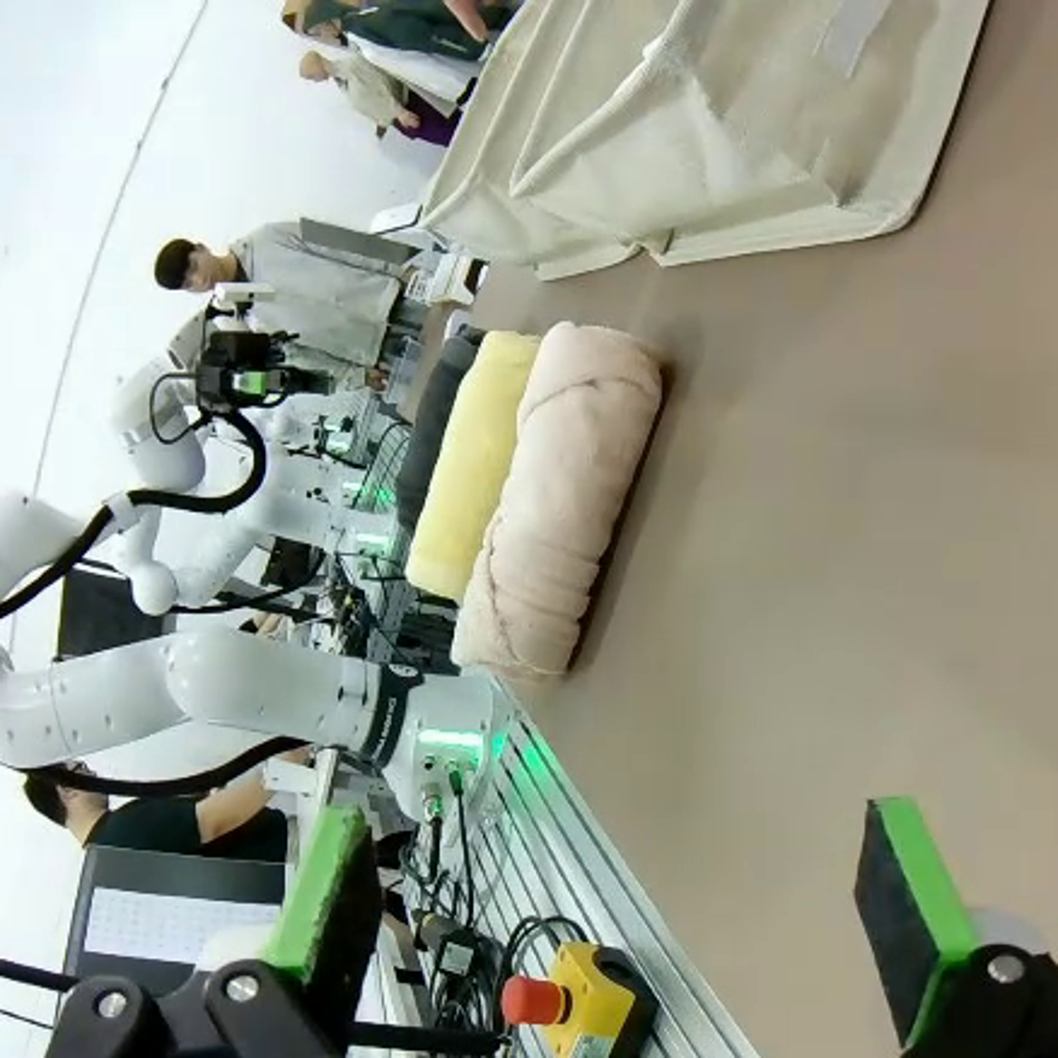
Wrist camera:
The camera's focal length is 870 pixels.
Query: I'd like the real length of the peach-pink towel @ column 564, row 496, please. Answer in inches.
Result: 8.4 inches
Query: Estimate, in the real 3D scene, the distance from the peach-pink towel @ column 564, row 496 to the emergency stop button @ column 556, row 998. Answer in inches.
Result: 14.7 inches
